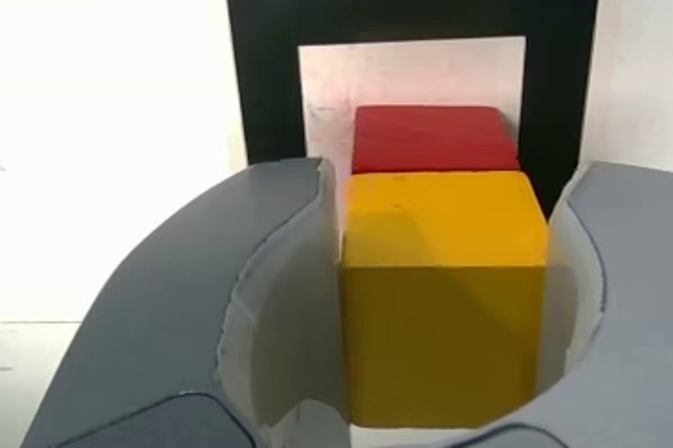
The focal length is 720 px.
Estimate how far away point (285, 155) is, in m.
0.212
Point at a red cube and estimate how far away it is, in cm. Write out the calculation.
Location: (433, 138)
Endpoints: (354, 139), (512, 139)
Span in the image = 512 - 354 = 158 px
True span ≈ 3.9 cm
Distance from the camera = focal length × true span / span in the image = 720 × 3.9 / 158 = 17.8 cm
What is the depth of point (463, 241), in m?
0.129
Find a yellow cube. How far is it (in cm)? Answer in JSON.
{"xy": [444, 313], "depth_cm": 12.5}
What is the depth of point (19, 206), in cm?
22.5
